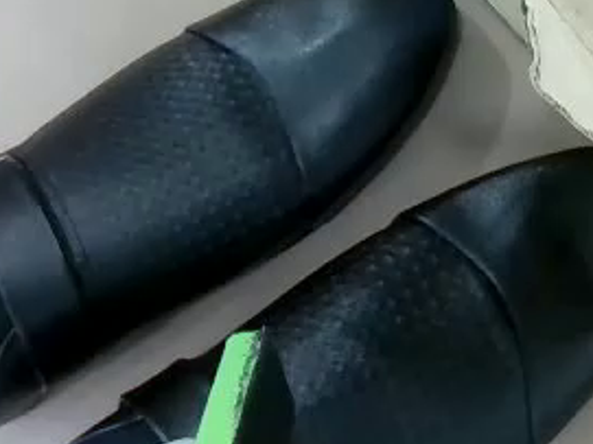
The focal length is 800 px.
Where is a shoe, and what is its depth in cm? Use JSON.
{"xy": [226, 143], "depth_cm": 24.2}
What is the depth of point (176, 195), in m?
0.234
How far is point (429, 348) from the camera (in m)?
0.221
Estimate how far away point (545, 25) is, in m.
0.150
